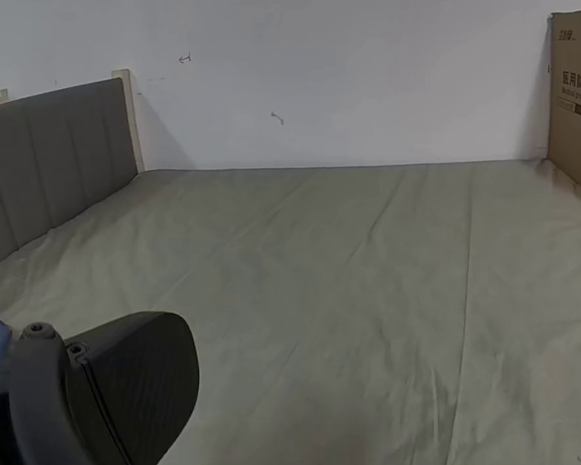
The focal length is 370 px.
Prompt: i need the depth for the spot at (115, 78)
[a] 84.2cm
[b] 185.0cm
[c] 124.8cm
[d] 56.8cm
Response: c

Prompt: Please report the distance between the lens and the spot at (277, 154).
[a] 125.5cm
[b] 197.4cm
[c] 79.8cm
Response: a

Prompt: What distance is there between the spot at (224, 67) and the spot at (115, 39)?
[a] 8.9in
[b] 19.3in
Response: b

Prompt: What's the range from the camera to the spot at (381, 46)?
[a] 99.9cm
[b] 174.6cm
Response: a

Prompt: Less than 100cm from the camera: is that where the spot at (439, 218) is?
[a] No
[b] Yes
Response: b

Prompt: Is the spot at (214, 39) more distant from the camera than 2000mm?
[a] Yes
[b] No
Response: b

